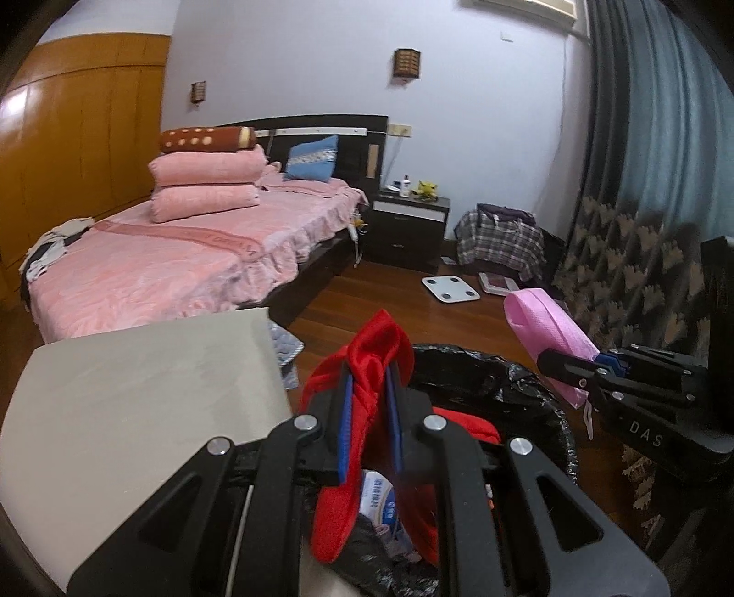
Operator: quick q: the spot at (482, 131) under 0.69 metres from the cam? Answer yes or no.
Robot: No
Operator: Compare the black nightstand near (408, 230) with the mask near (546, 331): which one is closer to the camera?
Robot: The mask
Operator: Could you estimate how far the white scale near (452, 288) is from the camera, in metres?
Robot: Approx. 1.674 metres
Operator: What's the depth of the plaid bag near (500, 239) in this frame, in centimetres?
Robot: Approx. 168.4 centimetres
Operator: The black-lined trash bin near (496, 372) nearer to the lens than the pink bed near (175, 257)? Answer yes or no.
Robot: Yes
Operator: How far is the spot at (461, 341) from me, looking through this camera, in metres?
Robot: Approx. 1.260 metres
